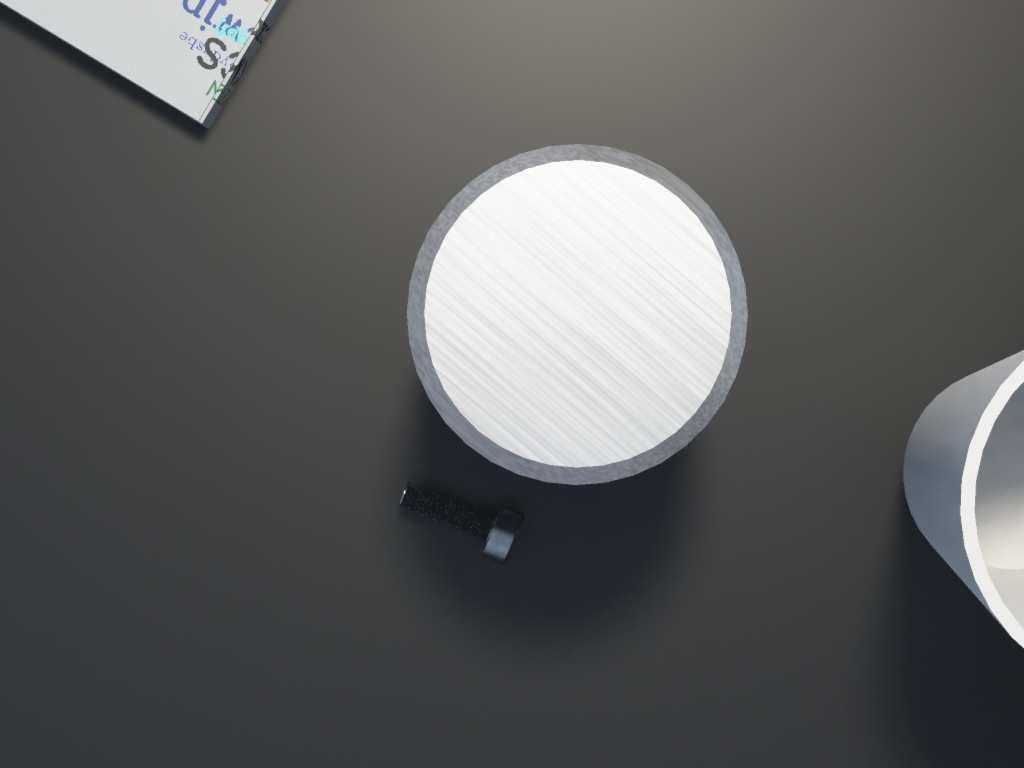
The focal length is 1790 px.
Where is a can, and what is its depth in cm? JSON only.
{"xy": [577, 314], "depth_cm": 38.5}
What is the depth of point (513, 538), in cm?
48.0
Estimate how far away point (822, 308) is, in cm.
49.5
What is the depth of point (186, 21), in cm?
48.2
